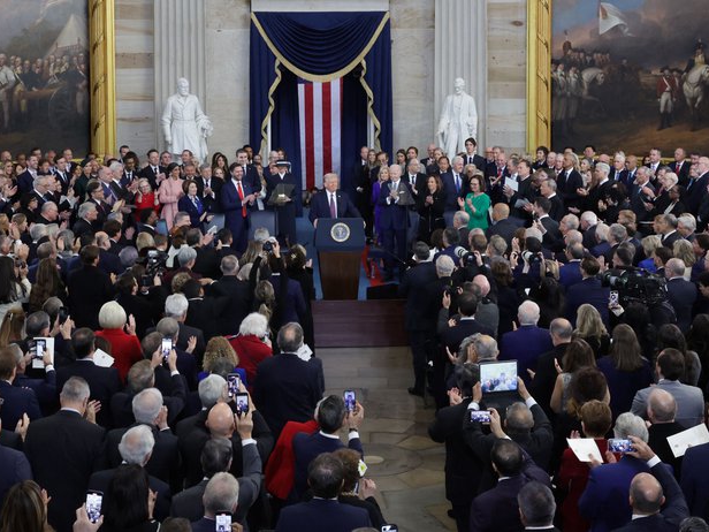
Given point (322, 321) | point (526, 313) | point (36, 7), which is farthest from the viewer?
point (36, 7)

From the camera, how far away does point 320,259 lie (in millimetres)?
16469

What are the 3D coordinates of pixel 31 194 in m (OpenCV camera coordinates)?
(-4.42, -0.98, 16.33)

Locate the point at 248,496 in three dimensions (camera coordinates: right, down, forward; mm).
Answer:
(-612, 1328, 6867)

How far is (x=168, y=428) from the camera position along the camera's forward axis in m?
7.53

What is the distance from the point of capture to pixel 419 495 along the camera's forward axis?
10352 mm

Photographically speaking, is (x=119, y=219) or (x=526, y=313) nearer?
(x=526, y=313)

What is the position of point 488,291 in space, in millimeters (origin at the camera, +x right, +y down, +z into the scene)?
(1282, 248, 11414)

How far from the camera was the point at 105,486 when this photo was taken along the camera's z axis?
675 cm

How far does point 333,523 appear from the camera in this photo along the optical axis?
6.18m

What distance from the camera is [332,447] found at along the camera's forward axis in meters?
7.26

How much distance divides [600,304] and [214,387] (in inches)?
190

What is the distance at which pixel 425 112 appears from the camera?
2364cm

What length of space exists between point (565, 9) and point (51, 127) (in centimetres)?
1020

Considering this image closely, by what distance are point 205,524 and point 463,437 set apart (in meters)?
2.44

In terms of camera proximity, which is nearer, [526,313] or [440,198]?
[526,313]

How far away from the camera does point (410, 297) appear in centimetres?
1296

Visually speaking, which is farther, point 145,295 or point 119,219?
point 119,219

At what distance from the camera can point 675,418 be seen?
26.5 ft

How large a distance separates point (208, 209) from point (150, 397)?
37.1 feet

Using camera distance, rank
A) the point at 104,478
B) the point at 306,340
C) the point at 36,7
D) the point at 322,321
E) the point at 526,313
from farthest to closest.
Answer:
1. the point at 36,7
2. the point at 322,321
3. the point at 306,340
4. the point at 526,313
5. the point at 104,478

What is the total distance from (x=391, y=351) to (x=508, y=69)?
9.99m

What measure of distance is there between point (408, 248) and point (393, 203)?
0.77m
